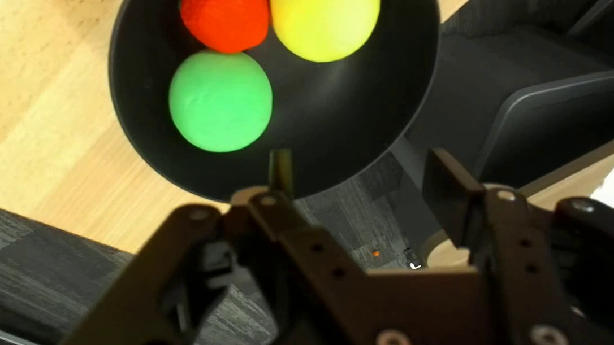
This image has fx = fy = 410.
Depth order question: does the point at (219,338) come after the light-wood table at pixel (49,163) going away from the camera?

Yes

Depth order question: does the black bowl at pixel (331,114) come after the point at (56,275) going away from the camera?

No

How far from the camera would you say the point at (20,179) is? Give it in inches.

Its depth is about 10.8 in.

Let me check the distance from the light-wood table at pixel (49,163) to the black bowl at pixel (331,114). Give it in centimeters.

About 19.0 cm, straight-line.

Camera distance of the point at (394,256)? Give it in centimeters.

It's about 221.9 cm away.

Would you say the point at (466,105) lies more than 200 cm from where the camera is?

No

